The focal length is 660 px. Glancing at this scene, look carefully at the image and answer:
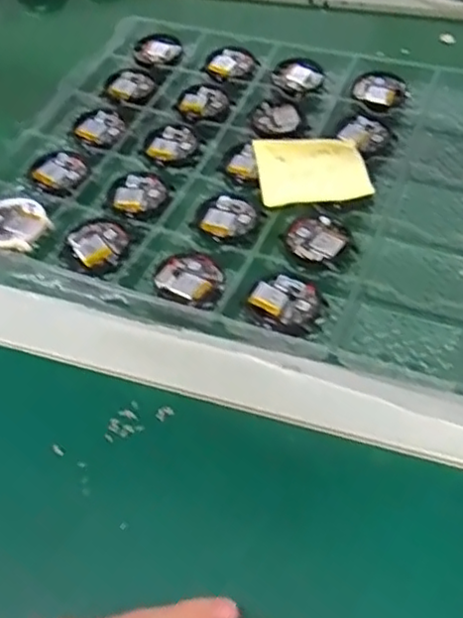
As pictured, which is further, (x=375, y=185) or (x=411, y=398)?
(x=375, y=185)

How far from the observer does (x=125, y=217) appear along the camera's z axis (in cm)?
46.4

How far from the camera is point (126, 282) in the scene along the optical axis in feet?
1.385

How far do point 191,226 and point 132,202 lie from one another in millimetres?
49

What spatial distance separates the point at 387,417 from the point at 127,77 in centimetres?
37.4

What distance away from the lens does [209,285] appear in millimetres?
412

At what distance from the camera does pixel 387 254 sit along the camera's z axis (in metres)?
0.429

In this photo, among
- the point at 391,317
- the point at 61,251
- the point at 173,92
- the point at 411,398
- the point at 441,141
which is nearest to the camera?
the point at 411,398

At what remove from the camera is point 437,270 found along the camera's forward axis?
0.421 m

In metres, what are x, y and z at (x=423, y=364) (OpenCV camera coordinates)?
(0.109, 0.031, 0.373)

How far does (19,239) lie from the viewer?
1.468ft

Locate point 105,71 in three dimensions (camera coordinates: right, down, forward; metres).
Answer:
(-0.112, -0.211, 0.572)

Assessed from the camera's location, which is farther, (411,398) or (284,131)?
(284,131)

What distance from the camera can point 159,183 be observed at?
48.0 centimetres

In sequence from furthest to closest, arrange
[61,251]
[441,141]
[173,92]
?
[173,92] > [441,141] > [61,251]

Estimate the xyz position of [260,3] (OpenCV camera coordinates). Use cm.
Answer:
(3.0, -32.3, 67.4)

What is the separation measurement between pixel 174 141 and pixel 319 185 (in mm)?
130

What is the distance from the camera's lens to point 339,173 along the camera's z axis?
18.08 inches

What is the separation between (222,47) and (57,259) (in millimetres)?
268

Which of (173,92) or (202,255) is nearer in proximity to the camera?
(202,255)

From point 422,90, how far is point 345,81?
63 mm

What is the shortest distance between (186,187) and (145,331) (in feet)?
0.418

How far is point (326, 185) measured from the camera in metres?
0.453
